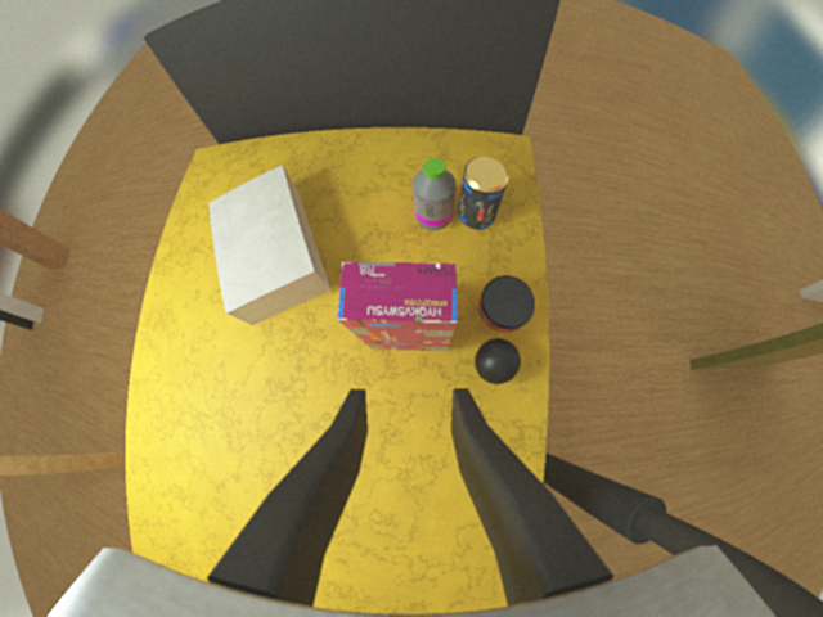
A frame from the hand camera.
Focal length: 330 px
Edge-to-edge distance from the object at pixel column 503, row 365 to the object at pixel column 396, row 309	4 cm
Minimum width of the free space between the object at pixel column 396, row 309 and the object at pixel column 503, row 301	5 cm
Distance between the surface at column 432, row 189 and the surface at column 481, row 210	8 cm
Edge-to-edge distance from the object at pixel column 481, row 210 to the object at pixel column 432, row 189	1 cm
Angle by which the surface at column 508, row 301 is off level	0°
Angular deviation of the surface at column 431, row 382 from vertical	90°
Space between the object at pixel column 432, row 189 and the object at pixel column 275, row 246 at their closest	18 cm
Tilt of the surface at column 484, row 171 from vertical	90°
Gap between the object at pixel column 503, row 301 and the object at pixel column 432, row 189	13 cm
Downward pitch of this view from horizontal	75°
